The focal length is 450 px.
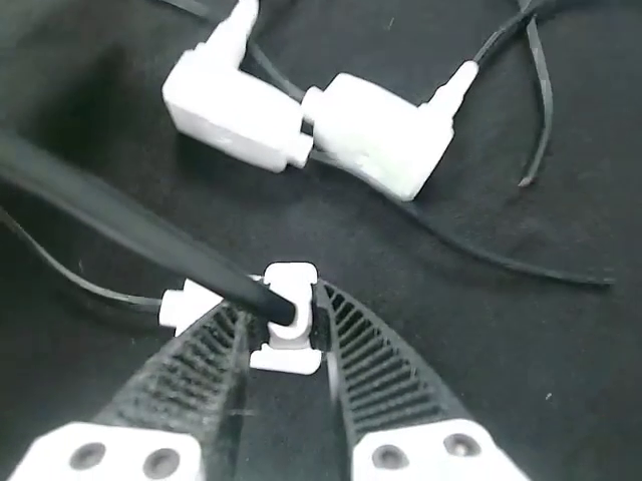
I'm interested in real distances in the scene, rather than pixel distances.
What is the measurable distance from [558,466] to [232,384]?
0.13 m

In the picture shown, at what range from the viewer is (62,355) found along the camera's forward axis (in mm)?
163

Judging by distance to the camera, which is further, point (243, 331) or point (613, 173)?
point (613, 173)

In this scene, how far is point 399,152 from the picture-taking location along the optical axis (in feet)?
0.54

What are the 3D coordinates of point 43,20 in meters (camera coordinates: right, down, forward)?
(-0.118, -0.093, 0.198)

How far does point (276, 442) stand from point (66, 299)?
0.09 m

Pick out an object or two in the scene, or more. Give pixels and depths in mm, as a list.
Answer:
- plug (290, 275): 130 mm

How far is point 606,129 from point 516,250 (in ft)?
0.23

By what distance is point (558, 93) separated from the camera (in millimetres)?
200

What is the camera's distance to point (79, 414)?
0.16m

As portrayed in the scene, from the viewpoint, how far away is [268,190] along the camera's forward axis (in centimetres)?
18.2

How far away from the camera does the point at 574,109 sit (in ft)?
0.65

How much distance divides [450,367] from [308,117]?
107mm

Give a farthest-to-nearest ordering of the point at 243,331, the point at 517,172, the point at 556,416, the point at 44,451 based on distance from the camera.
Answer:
the point at 517,172, the point at 556,416, the point at 243,331, the point at 44,451

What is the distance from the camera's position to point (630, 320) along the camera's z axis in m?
0.17

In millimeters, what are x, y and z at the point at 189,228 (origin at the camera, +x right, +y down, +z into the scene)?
(-49, -2, 177)

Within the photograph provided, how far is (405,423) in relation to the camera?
8.3cm

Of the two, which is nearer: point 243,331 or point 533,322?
point 243,331
